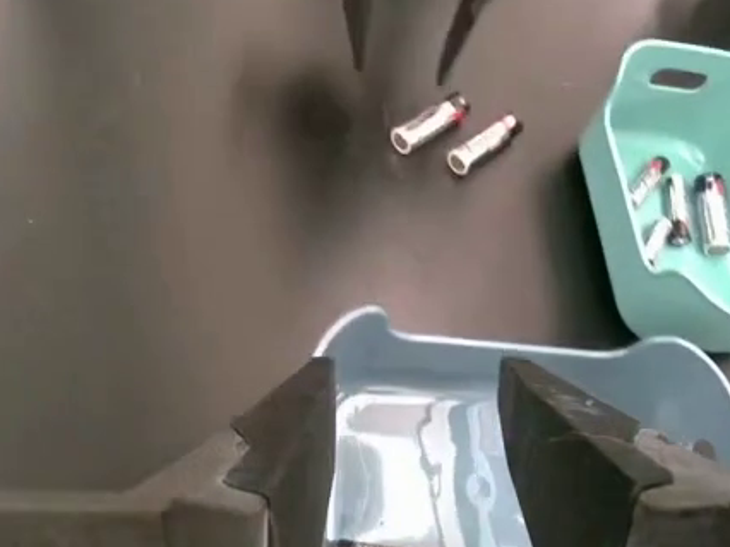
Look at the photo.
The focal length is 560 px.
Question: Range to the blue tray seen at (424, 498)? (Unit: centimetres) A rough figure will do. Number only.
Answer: 21

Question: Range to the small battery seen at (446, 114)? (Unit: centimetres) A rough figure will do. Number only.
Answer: 31

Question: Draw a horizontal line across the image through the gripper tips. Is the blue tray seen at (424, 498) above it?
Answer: no

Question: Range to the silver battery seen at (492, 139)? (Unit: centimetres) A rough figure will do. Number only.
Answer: 30

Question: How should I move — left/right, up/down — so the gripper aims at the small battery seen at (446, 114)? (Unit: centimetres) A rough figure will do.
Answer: right: 4, then up: 4

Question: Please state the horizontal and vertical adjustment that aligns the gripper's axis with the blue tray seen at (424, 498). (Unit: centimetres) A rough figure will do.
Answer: right: 1, then down: 10

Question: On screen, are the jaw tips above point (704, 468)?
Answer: yes

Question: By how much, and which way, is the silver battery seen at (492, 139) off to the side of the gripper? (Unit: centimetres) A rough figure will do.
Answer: right: 6

